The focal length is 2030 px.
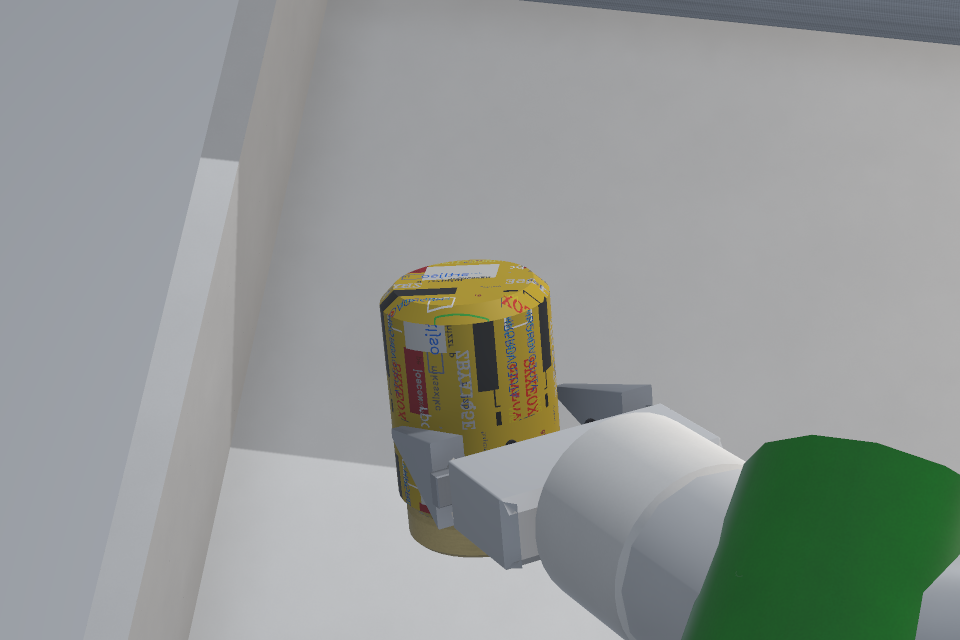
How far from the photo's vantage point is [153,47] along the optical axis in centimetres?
237.3

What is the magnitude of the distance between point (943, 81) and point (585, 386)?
0.471 metres

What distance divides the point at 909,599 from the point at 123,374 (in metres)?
1.674

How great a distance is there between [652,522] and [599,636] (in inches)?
15.60

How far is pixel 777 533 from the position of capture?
59.6cm

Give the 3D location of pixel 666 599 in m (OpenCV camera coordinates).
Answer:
(0.059, 0.088, 0.637)

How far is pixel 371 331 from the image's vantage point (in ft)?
3.690

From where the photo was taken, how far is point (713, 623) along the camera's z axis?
1.952 ft

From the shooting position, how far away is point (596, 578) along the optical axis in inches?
26.52

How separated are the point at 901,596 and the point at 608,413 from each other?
9.32 inches

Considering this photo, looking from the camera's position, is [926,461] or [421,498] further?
[421,498]

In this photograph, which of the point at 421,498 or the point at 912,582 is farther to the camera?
the point at 421,498

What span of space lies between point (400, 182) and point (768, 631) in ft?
2.061

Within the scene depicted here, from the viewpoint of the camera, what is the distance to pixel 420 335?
2.589 ft

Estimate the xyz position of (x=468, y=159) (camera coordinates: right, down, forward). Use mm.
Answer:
(-7, -93, 1176)

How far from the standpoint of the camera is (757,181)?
45.87 inches

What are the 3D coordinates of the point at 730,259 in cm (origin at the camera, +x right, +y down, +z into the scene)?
(14.1, -3.4, 114.2)

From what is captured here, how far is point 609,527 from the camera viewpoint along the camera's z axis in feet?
2.194

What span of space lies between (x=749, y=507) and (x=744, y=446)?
47.8 centimetres

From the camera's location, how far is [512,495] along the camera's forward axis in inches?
28.03

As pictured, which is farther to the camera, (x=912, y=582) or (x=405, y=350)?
(x=405, y=350)
